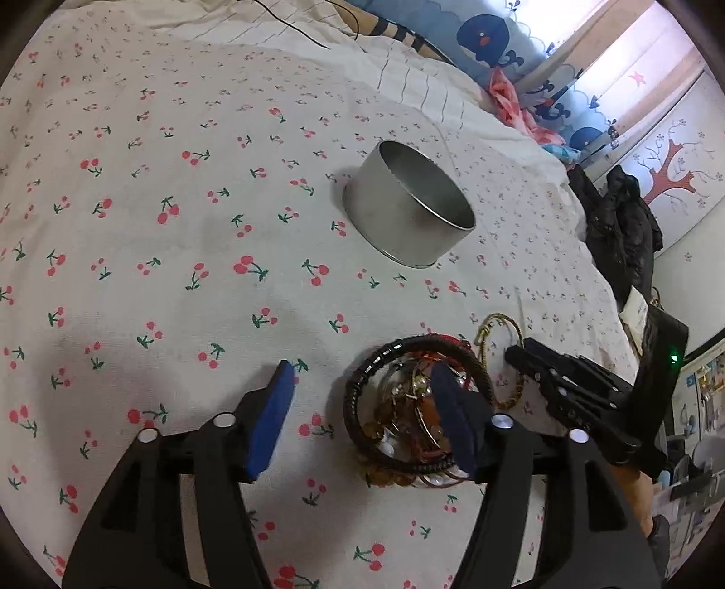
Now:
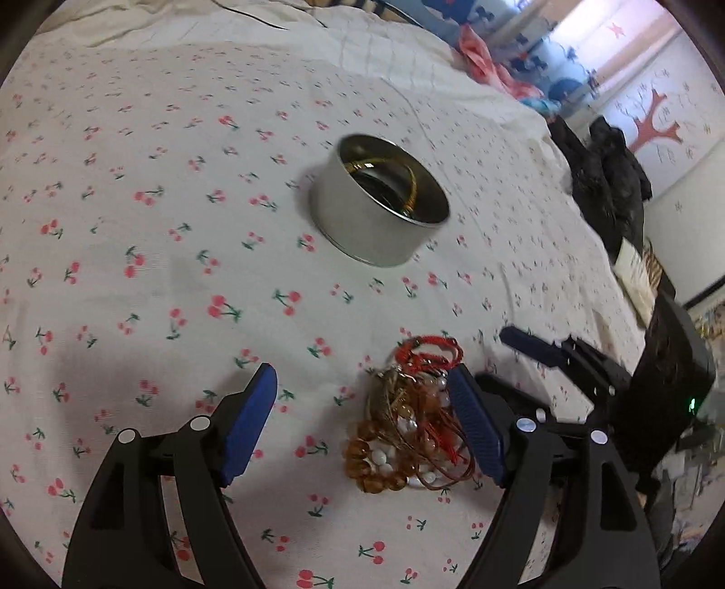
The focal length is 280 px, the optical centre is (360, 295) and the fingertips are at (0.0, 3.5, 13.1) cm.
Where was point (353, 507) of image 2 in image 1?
[355, 501]
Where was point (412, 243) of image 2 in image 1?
[436, 251]
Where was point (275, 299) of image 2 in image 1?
[304, 267]
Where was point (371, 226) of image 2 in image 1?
[402, 222]
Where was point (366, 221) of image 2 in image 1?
[399, 215]
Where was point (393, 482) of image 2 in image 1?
[402, 476]
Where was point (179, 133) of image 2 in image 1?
[230, 113]
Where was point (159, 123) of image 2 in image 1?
[212, 101]
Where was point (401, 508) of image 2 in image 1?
[406, 510]
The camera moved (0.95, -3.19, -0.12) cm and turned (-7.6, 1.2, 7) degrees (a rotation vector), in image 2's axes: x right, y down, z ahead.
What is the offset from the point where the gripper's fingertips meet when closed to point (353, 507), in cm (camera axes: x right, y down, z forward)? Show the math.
Match in image 1: (355, 501)
Lens distortion: too large to triangulate
Depth by eye ~ 11.7 cm
Right of the camera ~ -0.4 cm
Down from the camera ~ 11.3 cm
From the fingertips = (right, down, depth) - fingertips = (-0.4, 11.3, 11.7) - (0.0, 3.5, 13.1) = (-0.4, 7.8, -1.4) cm
If I closed now, would that point be between the fingertips? no
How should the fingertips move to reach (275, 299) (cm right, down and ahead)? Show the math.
Match in image 1: (304, 267)
Lens distortion: small
Without the rotation = (304, 267) rotated by (7.6, -1.2, -7) degrees = (291, 236)
Parallax in y = 236 - 299 = -63 px
Pixels from centre = 236 - 295 = -59 px
Depth = (focal length * move down - pixels from centre * move ahead) / parallax = (280 * (-3.19) - (-59) * (-0.12)) / (-63) = (-893.2 - 7.08) / (-63) = -900.28 / (-63) = 14.3 cm
Right of the camera ~ -4.5 cm
Down from the camera ~ 0.2 cm
From the fingertips = (right, down, depth) - fingertips = (-4.5, 0.2, 14.3) - (0.0, 3.5, 13.1) = (-4.5, -3.3, 1.2) cm
If I closed now, would that point be between the fingertips? no
